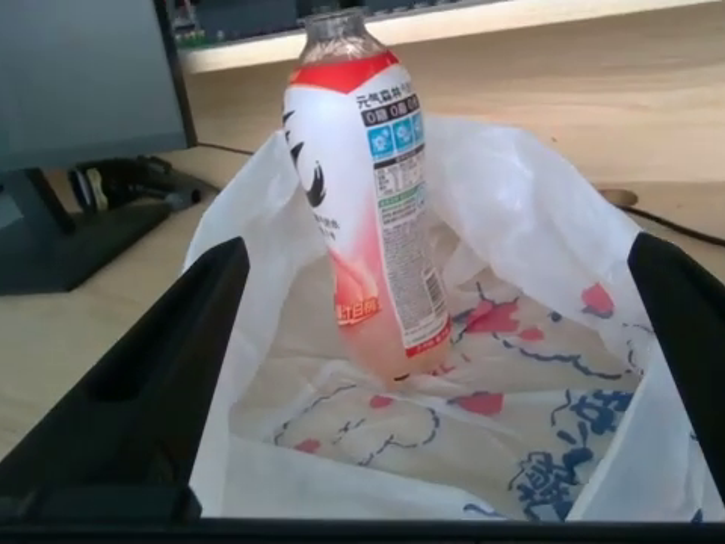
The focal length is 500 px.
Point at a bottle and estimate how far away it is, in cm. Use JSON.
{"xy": [352, 108], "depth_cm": 20.2}
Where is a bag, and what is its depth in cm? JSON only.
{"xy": [539, 432], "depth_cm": 23.6}
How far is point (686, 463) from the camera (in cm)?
19.1
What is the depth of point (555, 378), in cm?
26.3
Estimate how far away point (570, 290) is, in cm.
29.3
